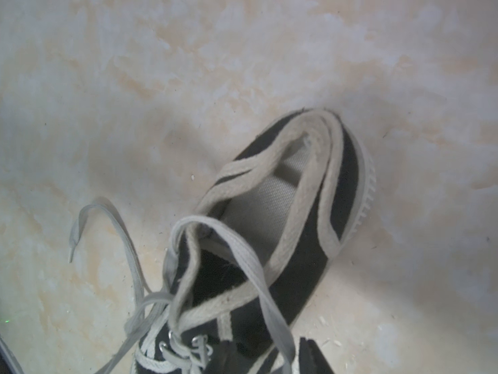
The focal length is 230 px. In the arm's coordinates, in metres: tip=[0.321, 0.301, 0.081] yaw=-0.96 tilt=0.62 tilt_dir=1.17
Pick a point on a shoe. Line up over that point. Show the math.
Shoe: at (307, 166)
Going straight down, the gripper lands at: (270, 342)
Offset right in the picture ≈ 0.019 m
Offset up in the picture ≈ 0.066 m
Picture right, in the arm's axes = (cos(yaw), sin(yaw)) = (cos(-0.96), sin(-0.96)) = (0.574, -0.819)
Picture up, in the arm's axes = (-sin(yaw), cos(yaw)) = (0.819, 0.574)
Move = offset right * picture right + offset up * picture up = 0.019 * (0.574, -0.819) + 0.066 * (0.819, 0.574) = (0.065, 0.022) m
Target = tip + move = (0.321, 0.301) + (0.065, 0.022) = (0.386, 0.323) m
Length of the move = sqrt(0.065^2 + 0.022^2) = 0.069 m
Lined up already (within 0.02 m)? 0.069 >= 0.02, so no
